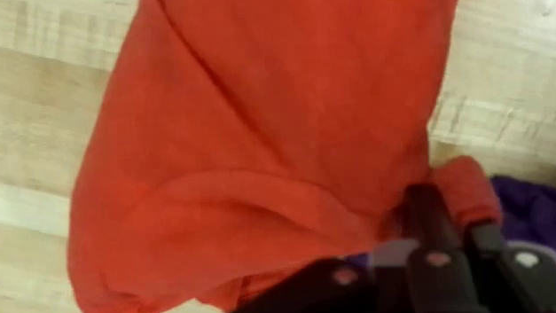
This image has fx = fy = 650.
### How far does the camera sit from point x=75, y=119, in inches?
13.3 in

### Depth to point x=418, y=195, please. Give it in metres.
0.158 m

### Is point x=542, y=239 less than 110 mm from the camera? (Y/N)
N

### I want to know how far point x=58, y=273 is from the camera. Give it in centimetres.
38.5 cm

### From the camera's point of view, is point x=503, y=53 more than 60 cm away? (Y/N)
N

